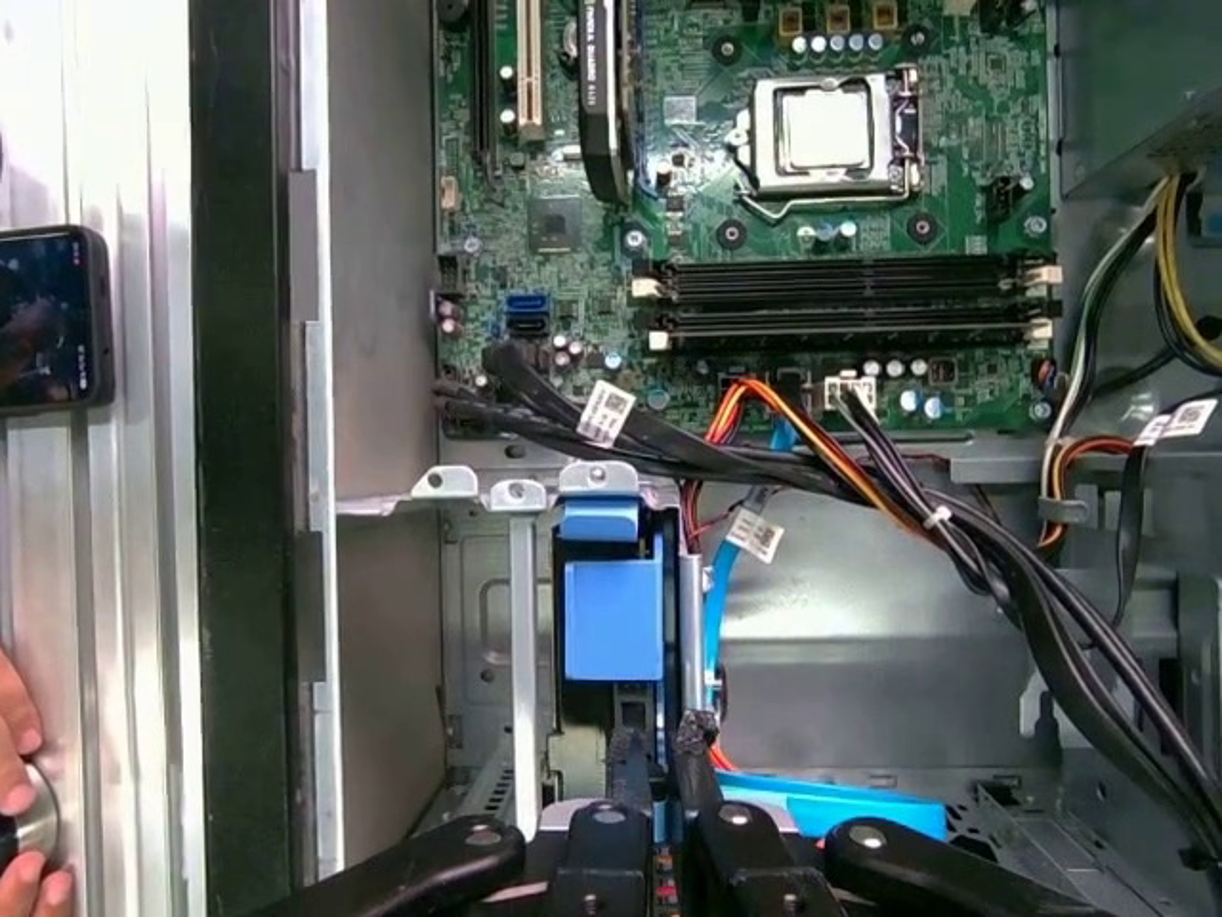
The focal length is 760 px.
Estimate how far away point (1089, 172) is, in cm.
28.2
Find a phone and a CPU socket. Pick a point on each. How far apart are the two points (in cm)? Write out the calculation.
Phone: at (58, 362), depth ≈ 32.4 cm
CPU socket: at (821, 138), depth ≈ 29.3 cm
Gap across the image ≈ 33.3 cm
Depth gap = 32.4 - 29.3 = 3.1 cm
Straight-line distance = √(gap across the image² + depth gap²) = √(33.3² + 3.1²) = 33.4 cm
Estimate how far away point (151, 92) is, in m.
0.335
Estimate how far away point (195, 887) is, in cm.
33.8
